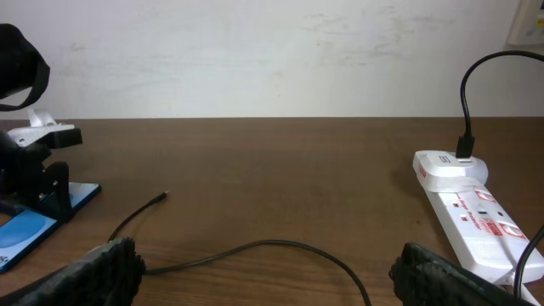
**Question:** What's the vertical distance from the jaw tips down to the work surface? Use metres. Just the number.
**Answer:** 0.17

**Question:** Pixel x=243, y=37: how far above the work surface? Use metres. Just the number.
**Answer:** 0.18

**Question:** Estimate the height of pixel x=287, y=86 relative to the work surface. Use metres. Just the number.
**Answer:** 0.07

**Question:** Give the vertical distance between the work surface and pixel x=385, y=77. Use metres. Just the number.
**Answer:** 0.09

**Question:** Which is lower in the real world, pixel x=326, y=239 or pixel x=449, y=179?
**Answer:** pixel x=326, y=239

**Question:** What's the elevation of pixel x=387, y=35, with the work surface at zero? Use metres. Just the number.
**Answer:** 0.17

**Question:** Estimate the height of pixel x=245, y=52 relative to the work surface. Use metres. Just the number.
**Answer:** 0.15

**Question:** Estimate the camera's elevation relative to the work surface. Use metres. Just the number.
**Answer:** 0.25

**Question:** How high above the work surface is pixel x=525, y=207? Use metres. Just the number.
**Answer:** 0.00

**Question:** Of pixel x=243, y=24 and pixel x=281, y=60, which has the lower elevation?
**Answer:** pixel x=281, y=60

